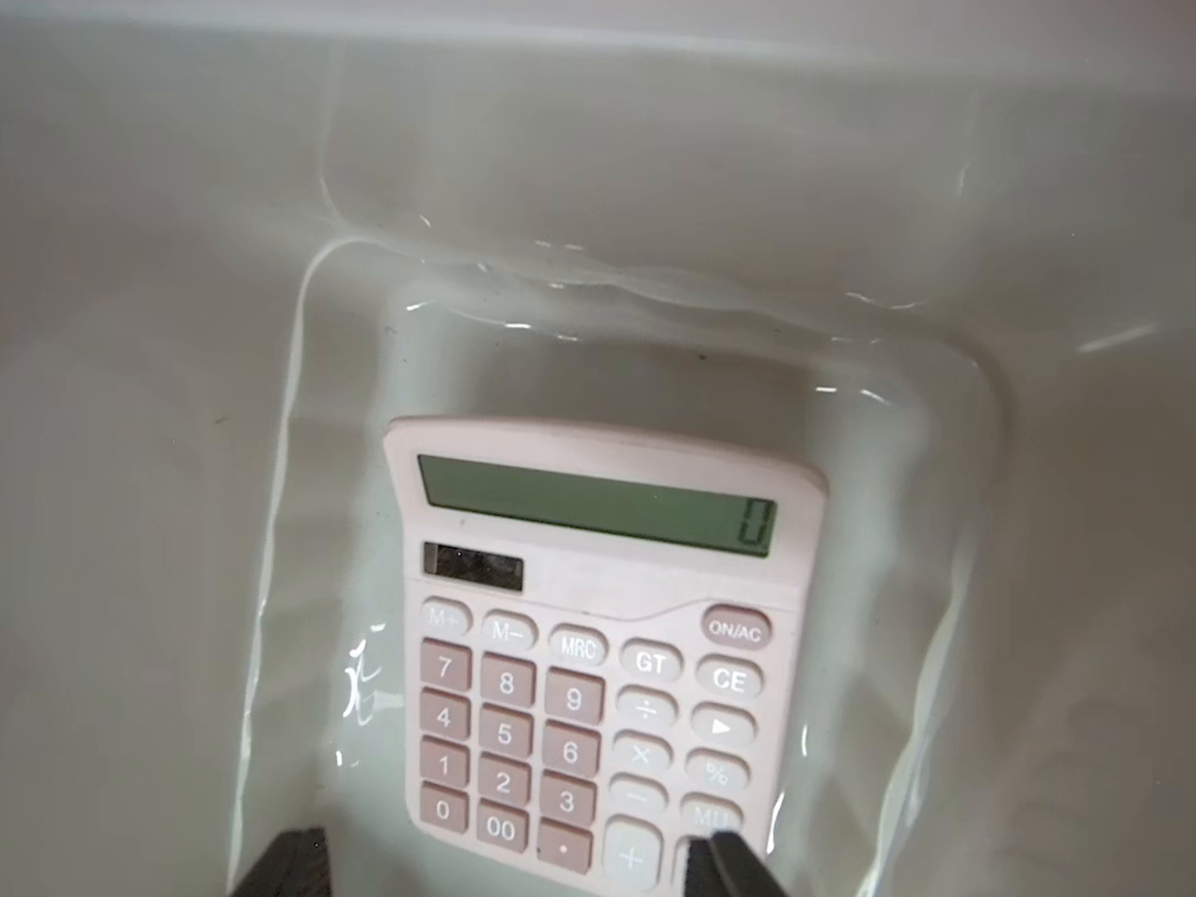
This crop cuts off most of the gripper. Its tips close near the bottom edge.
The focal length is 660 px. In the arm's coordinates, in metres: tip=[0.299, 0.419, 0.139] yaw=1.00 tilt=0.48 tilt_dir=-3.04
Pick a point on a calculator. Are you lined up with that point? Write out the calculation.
Calculator: at (607, 558)
Where the gripper would land: (631, 654)
Offset right in the image ≈ -0.007 m
Offset up in the image ≈ 0.026 m
Image right, in the arm's axes = (cos(yaw), sin(yaw)) = (cos(1.00), sin(1.00)) = (0.540, 0.841)
Image up, in the arm's axes = (-sin(yaw), cos(yaw)) = (-0.841, 0.540)
Move = offset right × image right + offset up × image up = -0.007 × (0.540, 0.841) + 0.026 × (-0.841, 0.540) = (-0.026, 0.008) m
Target = tip + move = (0.299, 0.419) + (-0.026, 0.008) = (0.273, 0.427) m
Length of the move = √((-0.026)² + 0.008²) = 0.027 m
Lined up (within 0.02 m)? 0.027 ≥ 0.02, so no
